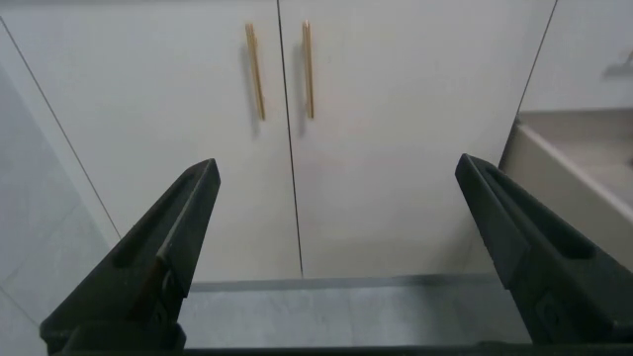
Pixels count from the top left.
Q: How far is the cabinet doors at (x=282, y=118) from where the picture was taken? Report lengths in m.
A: About 0.559 m.
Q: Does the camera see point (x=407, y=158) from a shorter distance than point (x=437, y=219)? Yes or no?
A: Yes.
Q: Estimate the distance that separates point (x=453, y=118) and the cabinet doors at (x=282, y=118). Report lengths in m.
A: About 0.299 m.
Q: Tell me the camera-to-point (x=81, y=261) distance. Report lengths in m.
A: About 0.658 m.
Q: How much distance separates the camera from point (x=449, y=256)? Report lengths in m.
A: About 0.780 m.
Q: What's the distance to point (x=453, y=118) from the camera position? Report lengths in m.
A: About 0.564 m.
